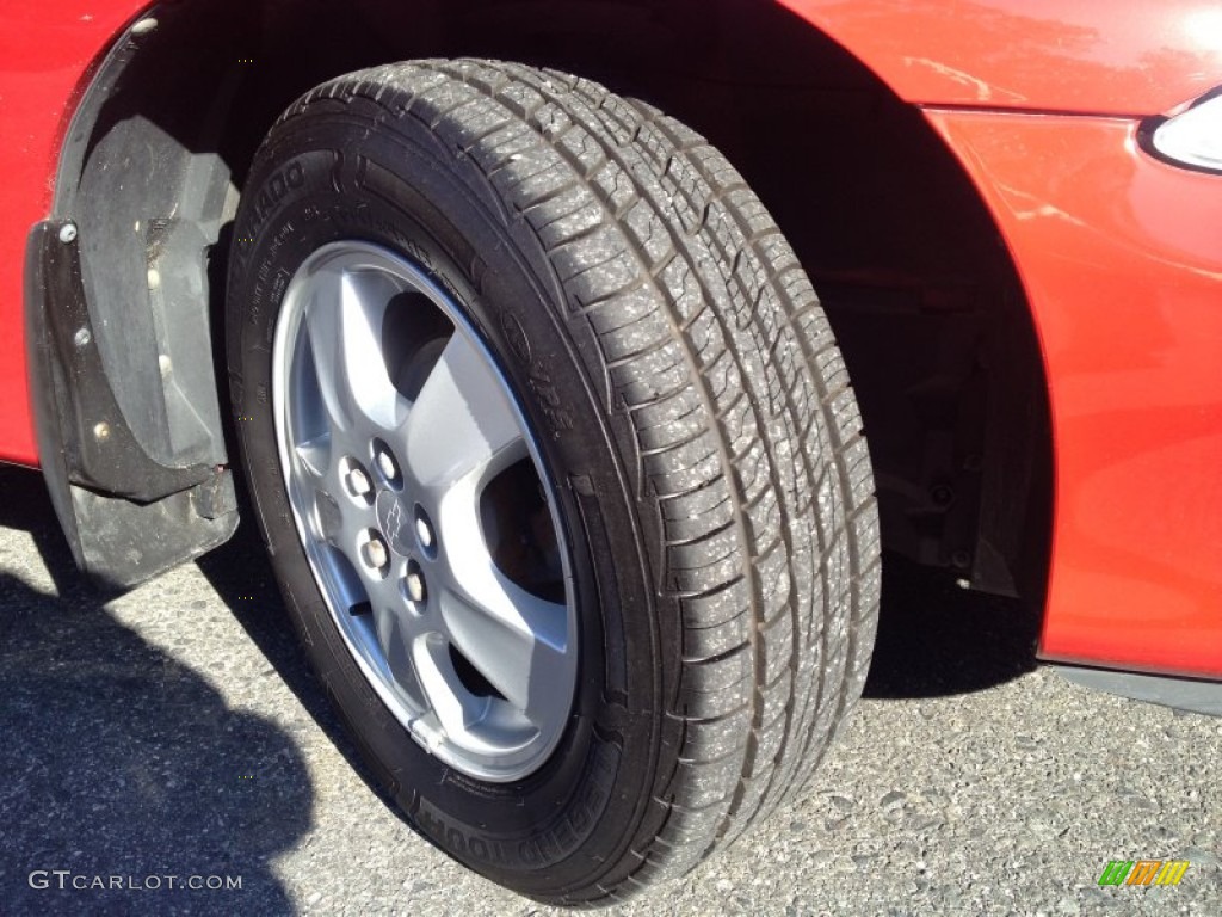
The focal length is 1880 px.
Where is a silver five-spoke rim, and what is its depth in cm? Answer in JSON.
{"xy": [423, 509], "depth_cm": 135.6}
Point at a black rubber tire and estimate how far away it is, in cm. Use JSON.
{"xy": [624, 445], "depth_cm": 117.2}
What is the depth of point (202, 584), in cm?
180.4
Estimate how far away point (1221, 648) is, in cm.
120.2
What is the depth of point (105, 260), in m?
1.49
